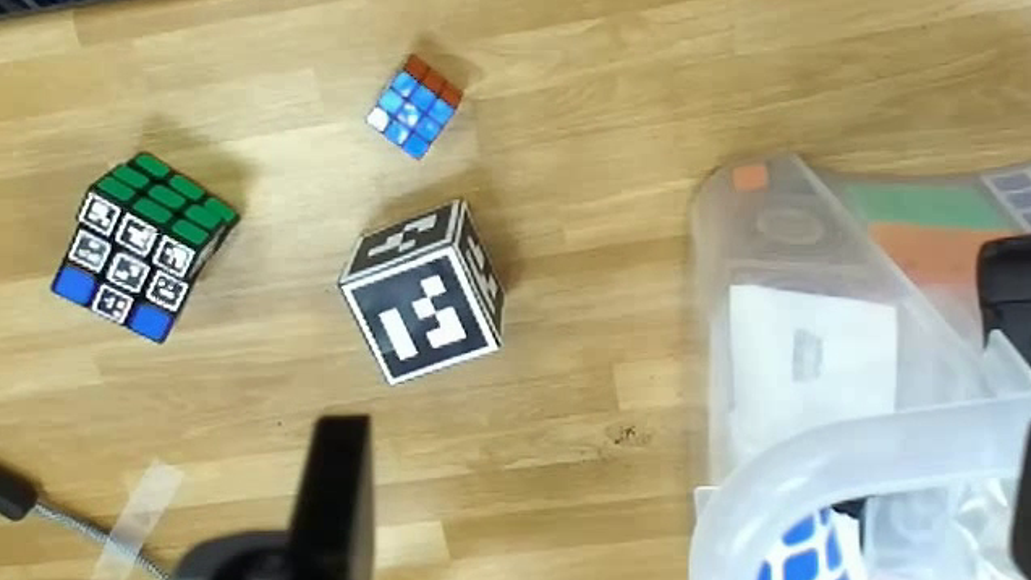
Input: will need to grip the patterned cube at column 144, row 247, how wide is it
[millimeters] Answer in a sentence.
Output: The width across the patterned cube at column 144, row 247 works out to 58 mm.
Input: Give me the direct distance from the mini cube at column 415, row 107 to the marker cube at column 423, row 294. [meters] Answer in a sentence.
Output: Taking depth into account, the mini cube at column 415, row 107 and the marker cube at column 423, row 294 are 0.081 m apart.
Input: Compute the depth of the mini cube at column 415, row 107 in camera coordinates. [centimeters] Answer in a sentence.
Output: The mini cube at column 415, row 107 appears at a camera distance of 51.7 cm.
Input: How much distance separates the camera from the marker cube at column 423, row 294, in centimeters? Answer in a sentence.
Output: The marker cube at column 423, row 294 has a depth from the camera of 51.7 cm.
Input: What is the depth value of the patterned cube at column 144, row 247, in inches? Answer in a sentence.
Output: The camera is separated from the patterned cube at column 144, row 247 by 20.2 in.
